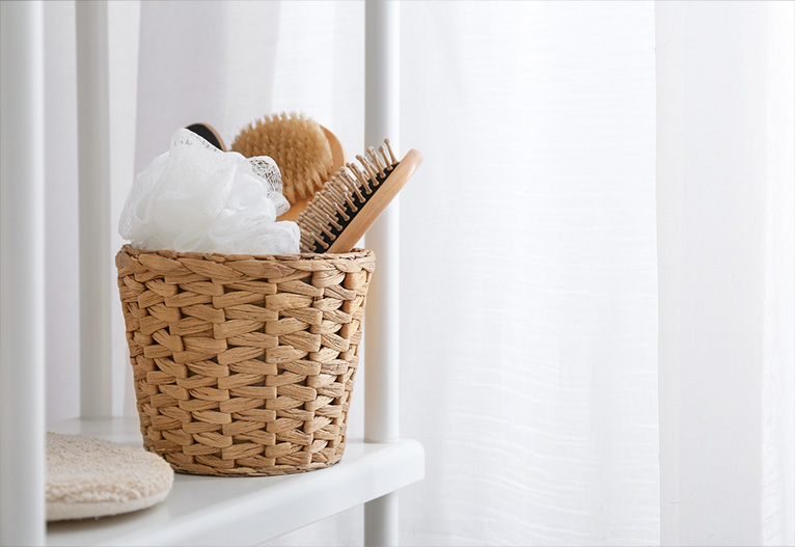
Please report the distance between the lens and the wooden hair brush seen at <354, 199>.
0.827 m

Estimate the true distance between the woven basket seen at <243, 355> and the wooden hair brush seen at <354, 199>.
0.132 m

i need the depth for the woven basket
0.778 m

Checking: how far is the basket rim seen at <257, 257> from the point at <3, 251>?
0.191 m

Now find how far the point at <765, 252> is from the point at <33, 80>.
0.697 m

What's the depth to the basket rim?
0.775 m

